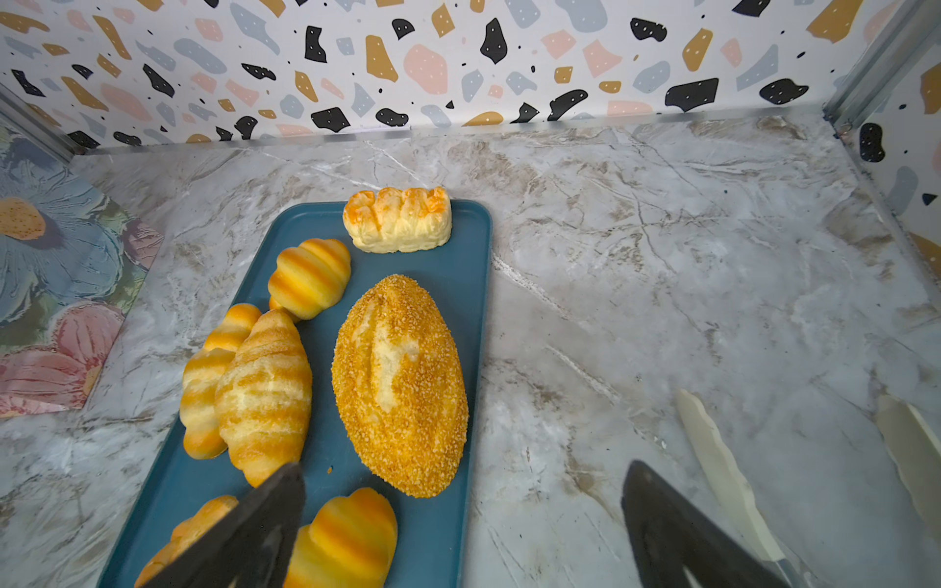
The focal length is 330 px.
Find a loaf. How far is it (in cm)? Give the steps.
Location: (399, 386)
Edge pixels: (337, 403), (462, 374)
Span in pixels = sqrt((462 - 337)^2 + (403 - 374)^2) = 128 px
Real span ≈ 9.3 cm
Distance = focal length * real span / span in pixels = 330 * 9.3 / 128 = 24.0 cm
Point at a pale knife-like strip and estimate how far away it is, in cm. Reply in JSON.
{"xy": [724, 457], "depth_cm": 20.1}
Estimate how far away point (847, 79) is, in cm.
36.7
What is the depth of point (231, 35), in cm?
41.4
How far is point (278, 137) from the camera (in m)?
0.522
